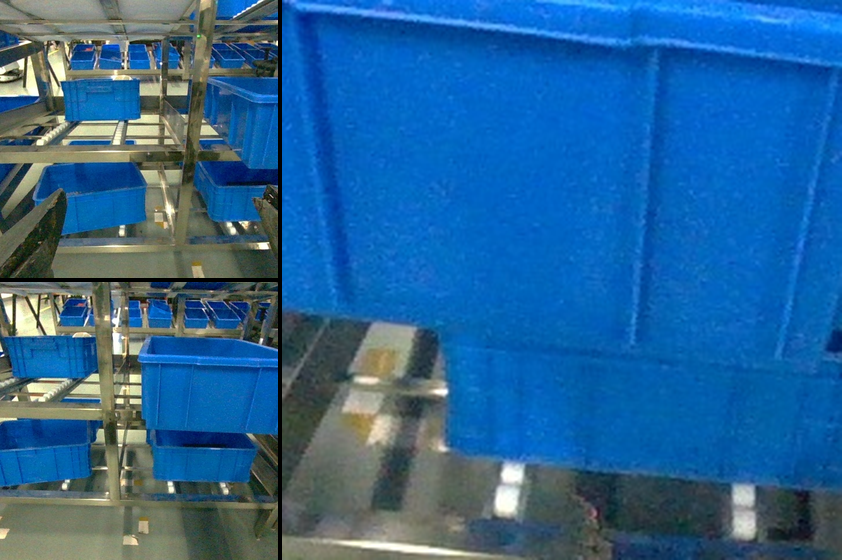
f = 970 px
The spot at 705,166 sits 38.1cm from the camera.
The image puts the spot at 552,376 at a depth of 88.2cm.
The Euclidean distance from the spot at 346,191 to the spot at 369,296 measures 5.6cm.
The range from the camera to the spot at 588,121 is 37.7cm.
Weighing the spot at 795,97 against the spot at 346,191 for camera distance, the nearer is the spot at 795,97.
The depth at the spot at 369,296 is 45.1cm.
